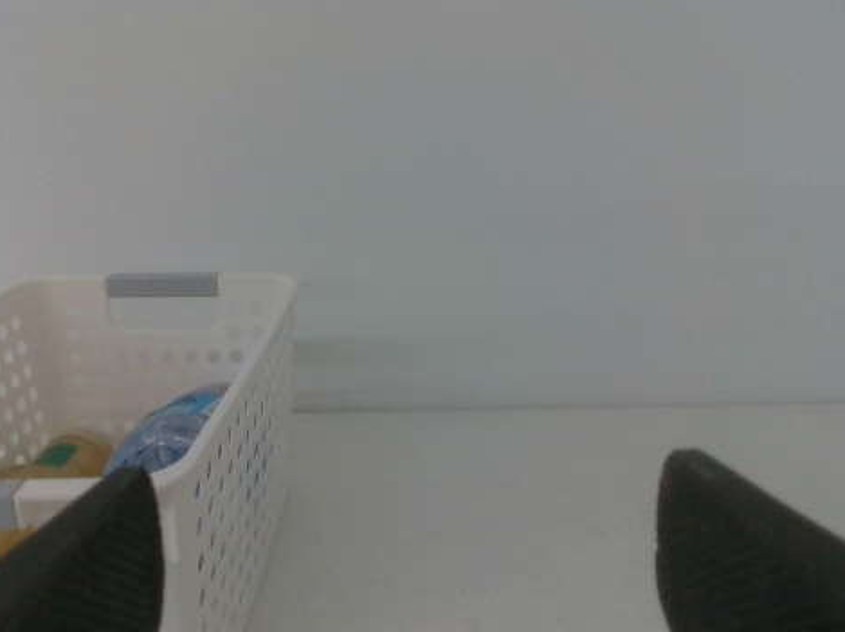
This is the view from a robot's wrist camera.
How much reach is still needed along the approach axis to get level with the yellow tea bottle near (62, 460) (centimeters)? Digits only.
32.8
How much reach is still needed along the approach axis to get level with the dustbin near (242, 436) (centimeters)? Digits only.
22.6
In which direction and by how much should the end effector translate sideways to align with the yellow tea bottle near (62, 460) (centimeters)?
19.8 to the left
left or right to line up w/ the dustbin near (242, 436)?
left
